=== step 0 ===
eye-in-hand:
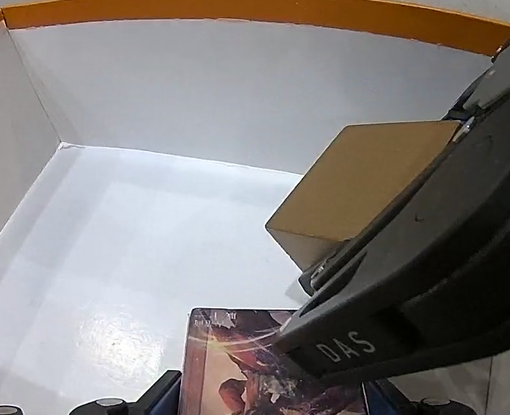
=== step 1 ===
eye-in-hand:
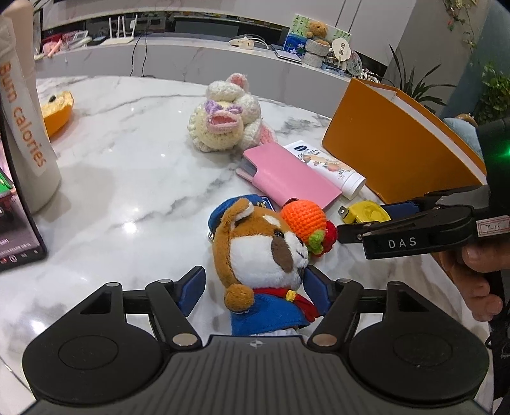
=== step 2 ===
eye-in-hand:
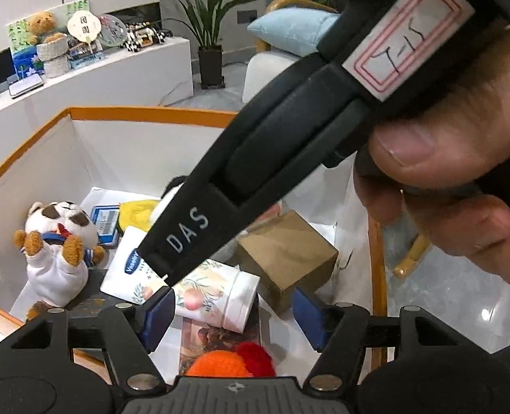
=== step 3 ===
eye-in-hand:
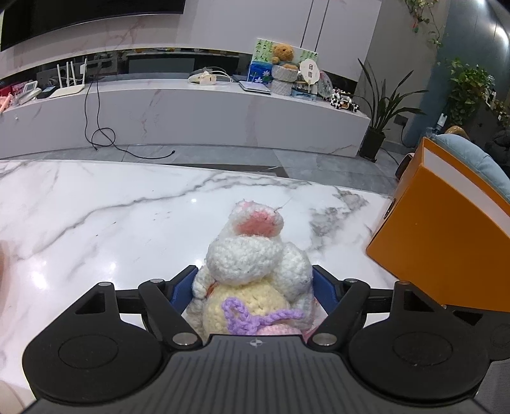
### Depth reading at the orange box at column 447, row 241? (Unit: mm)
~173 millimetres

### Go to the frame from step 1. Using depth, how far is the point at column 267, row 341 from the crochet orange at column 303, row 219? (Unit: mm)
~126 millimetres

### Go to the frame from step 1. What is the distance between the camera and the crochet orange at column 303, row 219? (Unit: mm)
~179 millimetres

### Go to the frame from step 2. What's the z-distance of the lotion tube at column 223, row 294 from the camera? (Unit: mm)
~201 millimetres

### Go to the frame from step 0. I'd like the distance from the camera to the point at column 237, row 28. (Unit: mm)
~216 millimetres

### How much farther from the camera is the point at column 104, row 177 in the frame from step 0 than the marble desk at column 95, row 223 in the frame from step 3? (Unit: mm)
100 millimetres

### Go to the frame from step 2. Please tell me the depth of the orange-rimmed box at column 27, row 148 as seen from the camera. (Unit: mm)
~232 millimetres

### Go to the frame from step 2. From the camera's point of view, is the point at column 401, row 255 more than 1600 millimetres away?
nope

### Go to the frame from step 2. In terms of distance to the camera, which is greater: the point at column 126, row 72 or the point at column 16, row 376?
the point at column 126, row 72

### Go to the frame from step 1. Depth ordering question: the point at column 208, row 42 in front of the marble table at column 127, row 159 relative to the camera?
nope

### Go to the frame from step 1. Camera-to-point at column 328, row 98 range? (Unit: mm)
~1299 millimetres

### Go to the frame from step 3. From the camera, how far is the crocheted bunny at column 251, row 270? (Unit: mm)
~115 millimetres

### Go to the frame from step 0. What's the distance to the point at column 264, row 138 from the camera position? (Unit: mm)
~268 millimetres

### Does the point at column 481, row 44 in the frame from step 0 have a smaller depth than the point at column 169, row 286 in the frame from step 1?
nope

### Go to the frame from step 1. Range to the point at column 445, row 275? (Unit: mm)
~235 millimetres

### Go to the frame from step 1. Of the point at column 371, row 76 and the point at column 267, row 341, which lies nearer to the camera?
the point at column 267, row 341

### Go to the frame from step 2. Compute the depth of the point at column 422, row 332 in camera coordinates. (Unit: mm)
~84 millimetres

